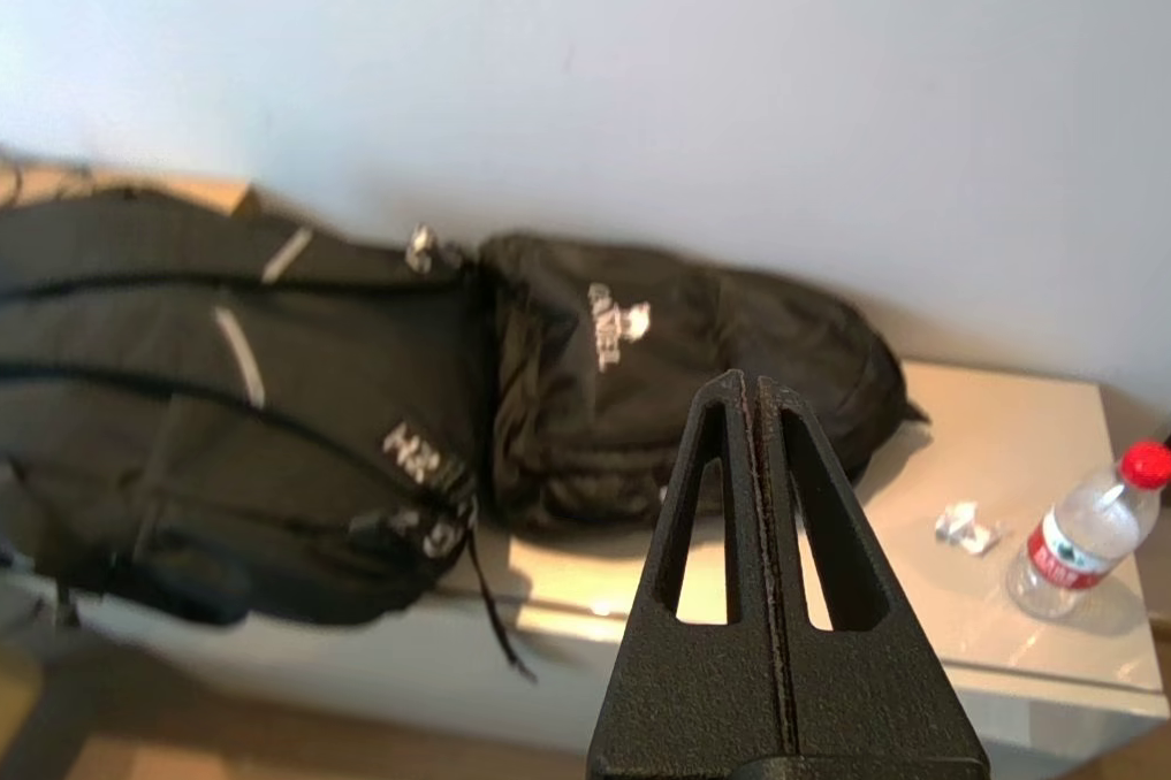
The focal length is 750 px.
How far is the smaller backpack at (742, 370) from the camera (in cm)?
68.4
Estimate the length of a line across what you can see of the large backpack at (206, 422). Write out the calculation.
Physical size ≈ 30.6 cm
Endpoints: (179, 616), (236, 219)
Size in the image = √((236 - 179)² + (616 - 219)²) = 401 px
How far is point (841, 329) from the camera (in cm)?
69.7
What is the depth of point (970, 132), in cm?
59.6
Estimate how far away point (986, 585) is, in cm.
65.1
